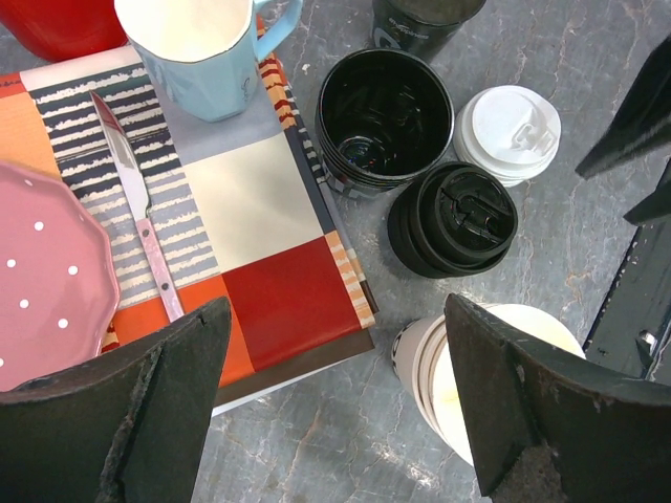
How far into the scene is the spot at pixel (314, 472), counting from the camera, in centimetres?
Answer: 33.2 centimetres.
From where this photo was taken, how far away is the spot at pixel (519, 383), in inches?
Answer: 3.4 inches.
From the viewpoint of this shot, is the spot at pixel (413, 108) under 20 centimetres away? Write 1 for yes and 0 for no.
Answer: 0
